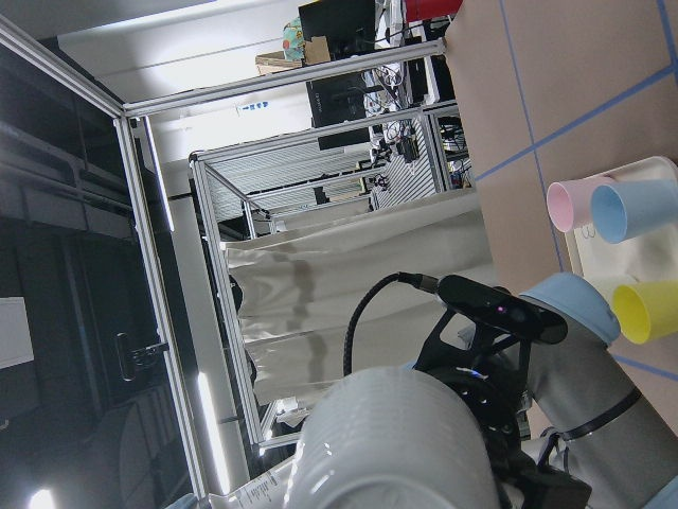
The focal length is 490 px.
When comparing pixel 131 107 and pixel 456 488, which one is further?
pixel 131 107

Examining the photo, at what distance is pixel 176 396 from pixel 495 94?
1110 millimetres

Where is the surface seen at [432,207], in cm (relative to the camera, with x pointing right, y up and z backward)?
(36.3, 17.9, -192.0)

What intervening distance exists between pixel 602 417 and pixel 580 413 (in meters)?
0.015

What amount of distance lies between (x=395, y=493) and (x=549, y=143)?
2.809 ft

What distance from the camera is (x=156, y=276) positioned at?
4.317ft

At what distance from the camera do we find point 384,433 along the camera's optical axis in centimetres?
19.8

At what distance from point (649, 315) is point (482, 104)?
29.32 inches

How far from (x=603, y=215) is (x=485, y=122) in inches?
23.86

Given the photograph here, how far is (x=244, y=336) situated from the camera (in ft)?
6.279

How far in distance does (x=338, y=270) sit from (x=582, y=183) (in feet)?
4.289

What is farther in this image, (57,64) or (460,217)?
(460,217)

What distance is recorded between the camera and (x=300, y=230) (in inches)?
77.35

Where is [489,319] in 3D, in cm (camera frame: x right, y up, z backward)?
(10.2, -4.5, -33.4)

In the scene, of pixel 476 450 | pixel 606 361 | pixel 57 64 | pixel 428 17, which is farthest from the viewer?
pixel 428 17

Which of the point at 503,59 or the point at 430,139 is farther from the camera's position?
the point at 430,139

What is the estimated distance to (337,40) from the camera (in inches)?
84.69

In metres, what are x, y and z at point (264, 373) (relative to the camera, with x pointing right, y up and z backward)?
(-0.303, -0.482, -1.957)

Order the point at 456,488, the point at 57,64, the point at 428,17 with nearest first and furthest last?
the point at 456,488, the point at 57,64, the point at 428,17

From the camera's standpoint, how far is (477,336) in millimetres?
338

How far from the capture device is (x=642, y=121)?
25.19 inches

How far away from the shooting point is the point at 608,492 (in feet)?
1.165

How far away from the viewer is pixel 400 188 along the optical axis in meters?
2.694
